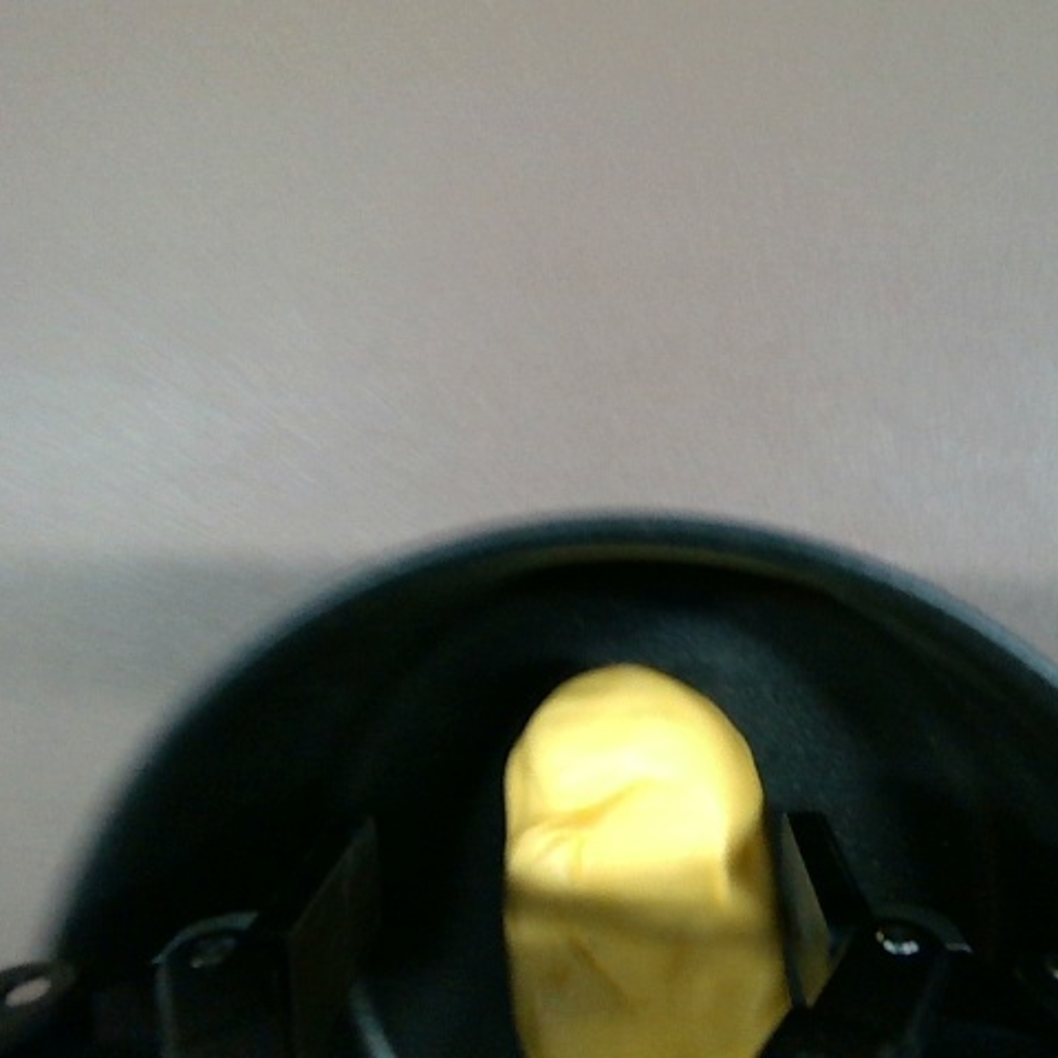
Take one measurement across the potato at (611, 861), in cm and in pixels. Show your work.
Actual span: about 4.7 cm
Opposite edges: (505, 861), (772, 861)
Span in pixels = 772 - 505 = 267 px
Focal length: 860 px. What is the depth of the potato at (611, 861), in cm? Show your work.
Depth = focal length * actual span / span in pixels = 860 * 4.7 / 267 = 15.1 cm
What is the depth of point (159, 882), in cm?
13.9
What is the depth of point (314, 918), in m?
0.123
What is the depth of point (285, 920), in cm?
11.9
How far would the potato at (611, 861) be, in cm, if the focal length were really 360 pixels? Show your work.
Depth = focal length * actual span / span in pixels = 360 * 4.7 / 267 = 6.3 cm
